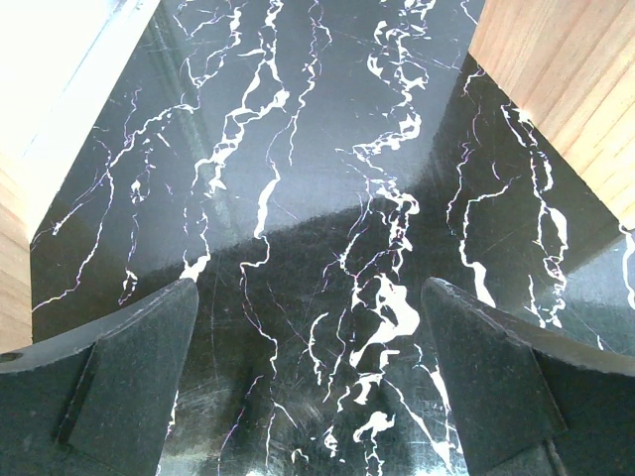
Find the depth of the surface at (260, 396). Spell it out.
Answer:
twenty centimetres
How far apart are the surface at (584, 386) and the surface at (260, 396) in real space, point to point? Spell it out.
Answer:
seventeen centimetres
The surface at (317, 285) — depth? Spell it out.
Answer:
twenty-four centimetres
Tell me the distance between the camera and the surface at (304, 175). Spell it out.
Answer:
twenty-eight centimetres
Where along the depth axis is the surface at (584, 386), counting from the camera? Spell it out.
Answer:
six centimetres
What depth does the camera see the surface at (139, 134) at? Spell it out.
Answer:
thirty centimetres
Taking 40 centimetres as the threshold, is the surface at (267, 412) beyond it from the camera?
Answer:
no
